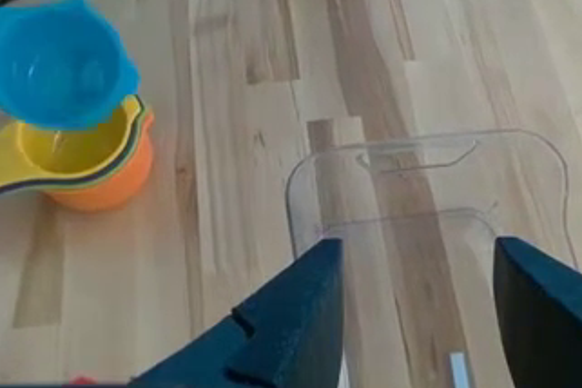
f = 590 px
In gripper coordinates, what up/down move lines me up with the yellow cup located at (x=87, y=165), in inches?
down 3.5 in
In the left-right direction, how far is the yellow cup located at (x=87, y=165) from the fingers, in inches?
left 8.0 in
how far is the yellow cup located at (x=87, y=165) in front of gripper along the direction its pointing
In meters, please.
0.278 m
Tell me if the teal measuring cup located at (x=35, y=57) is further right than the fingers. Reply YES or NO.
NO
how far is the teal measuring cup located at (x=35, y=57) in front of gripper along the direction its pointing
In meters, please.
0.210 m
